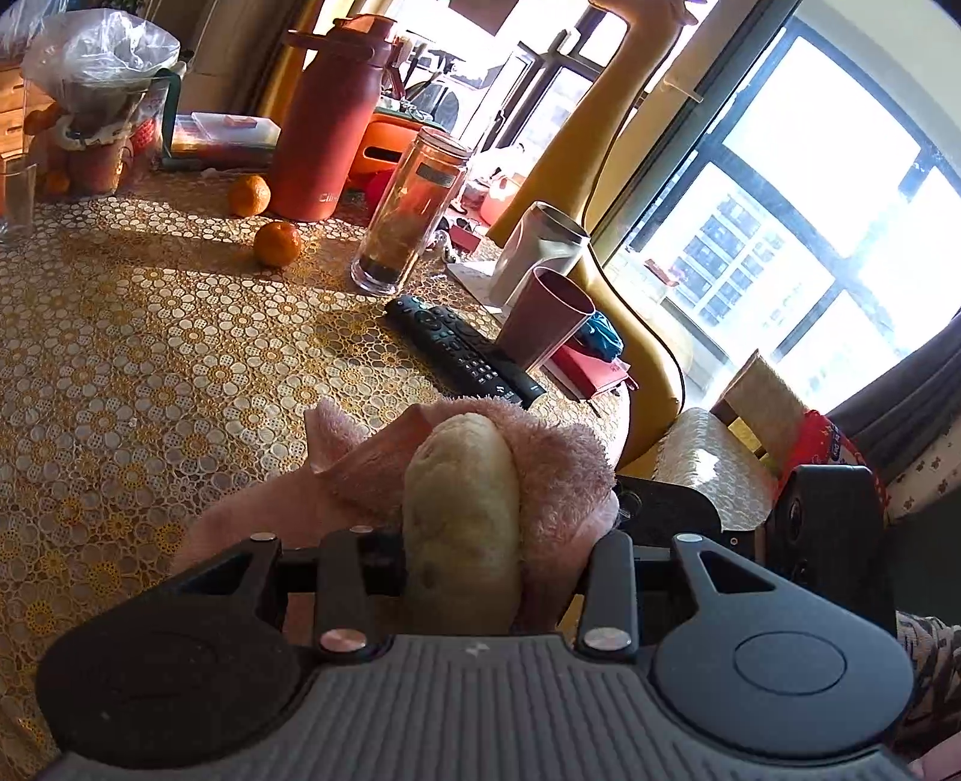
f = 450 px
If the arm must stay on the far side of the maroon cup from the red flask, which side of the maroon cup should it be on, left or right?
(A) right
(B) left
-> (A)
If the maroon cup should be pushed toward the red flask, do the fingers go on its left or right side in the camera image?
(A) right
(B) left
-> (A)
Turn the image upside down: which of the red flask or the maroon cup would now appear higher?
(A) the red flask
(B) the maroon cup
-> (B)
